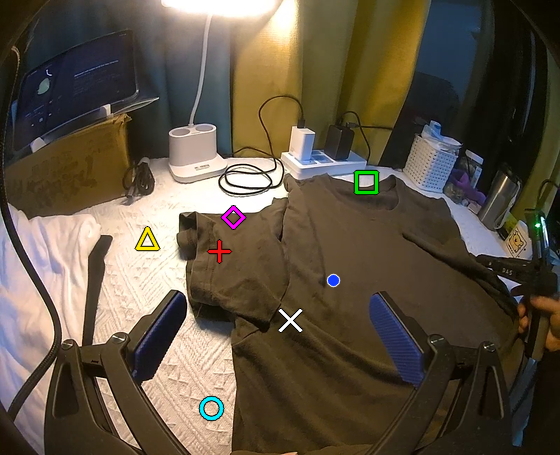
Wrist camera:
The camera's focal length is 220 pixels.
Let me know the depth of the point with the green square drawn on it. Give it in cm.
41.5
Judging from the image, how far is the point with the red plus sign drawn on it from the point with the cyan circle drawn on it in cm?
14.6
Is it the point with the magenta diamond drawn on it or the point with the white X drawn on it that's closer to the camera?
point with the white X drawn on it
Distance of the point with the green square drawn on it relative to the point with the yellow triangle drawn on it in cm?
41.0
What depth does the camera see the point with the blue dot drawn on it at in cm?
22.3
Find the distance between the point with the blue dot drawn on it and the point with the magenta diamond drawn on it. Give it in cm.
14.8
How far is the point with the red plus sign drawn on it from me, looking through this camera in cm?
20.3
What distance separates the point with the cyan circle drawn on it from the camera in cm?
11.8
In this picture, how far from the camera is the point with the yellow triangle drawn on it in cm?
23.4
